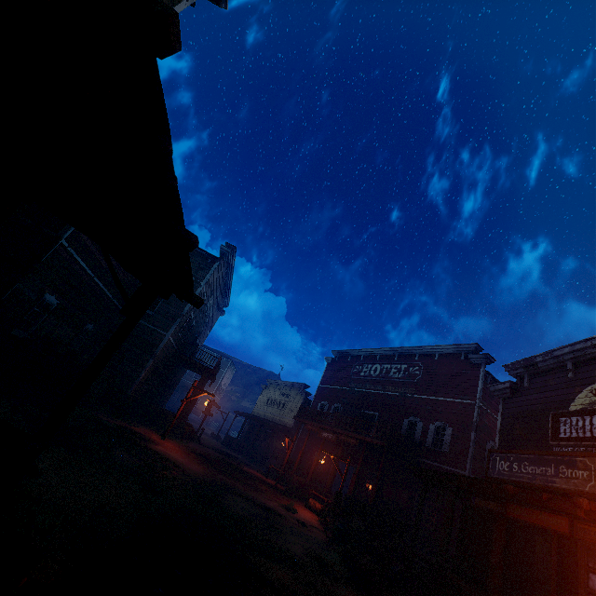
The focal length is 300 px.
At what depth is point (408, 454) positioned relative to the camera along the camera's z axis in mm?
19250

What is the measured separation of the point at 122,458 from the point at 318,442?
20170mm

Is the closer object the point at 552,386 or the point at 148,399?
the point at 552,386

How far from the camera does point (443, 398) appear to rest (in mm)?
19641

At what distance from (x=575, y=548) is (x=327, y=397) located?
21649mm

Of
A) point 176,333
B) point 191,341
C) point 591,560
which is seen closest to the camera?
point 591,560

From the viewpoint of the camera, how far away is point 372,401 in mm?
24188

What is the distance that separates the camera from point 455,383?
19609mm

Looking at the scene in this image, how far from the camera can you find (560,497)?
6.91 meters

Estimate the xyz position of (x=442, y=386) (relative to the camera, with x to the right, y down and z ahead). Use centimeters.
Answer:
(979, 602, 2016)

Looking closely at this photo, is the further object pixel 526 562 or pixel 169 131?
pixel 526 562

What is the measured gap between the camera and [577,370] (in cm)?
992

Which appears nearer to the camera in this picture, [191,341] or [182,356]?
[182,356]

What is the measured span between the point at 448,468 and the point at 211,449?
16.3m

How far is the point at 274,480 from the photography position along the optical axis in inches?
866

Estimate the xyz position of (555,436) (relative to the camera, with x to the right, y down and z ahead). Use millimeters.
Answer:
(8384, 4503, 9703)

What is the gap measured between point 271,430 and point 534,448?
26614mm

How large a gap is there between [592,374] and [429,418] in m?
11.6

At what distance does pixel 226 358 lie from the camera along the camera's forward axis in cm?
5209

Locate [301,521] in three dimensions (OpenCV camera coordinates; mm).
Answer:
(131, 8972, 11938)

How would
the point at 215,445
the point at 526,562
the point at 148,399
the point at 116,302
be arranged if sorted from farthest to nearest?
1. the point at 215,445
2. the point at 148,399
3. the point at 116,302
4. the point at 526,562

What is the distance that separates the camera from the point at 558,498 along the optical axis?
6.89 m

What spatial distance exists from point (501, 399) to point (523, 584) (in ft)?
19.6
